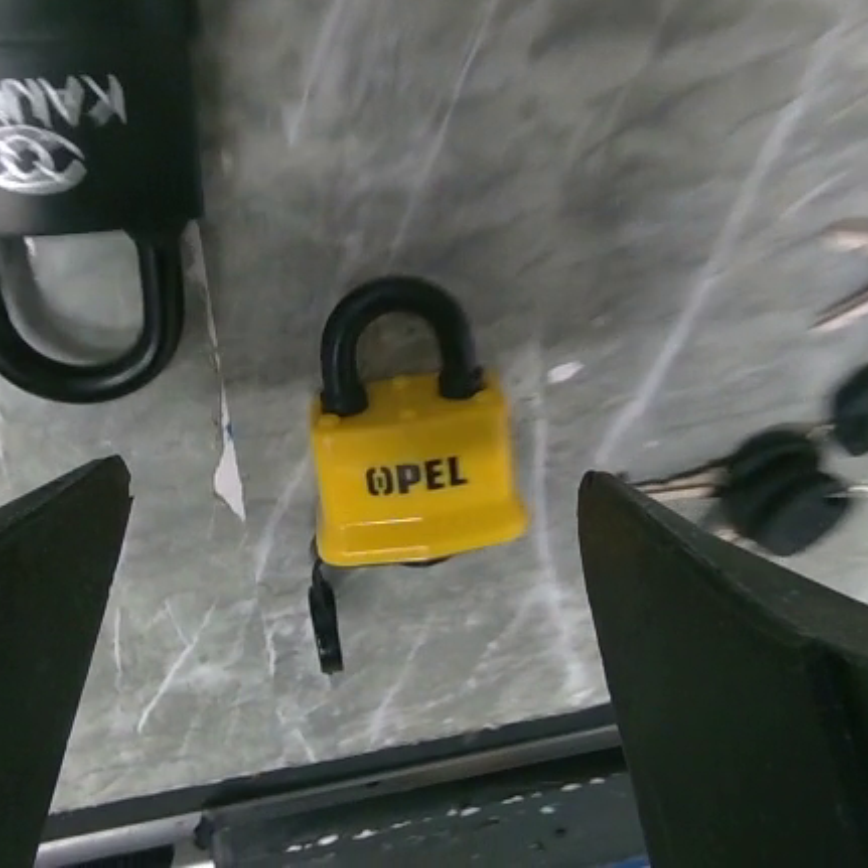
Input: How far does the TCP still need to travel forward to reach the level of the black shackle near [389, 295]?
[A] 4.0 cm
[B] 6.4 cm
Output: [A] 4.0 cm
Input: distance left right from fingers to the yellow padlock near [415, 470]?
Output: right: 1.3 cm
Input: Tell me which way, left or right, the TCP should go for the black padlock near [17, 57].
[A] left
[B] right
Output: [A] left
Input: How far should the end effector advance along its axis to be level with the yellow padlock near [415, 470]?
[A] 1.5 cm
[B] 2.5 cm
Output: [A] 1.5 cm
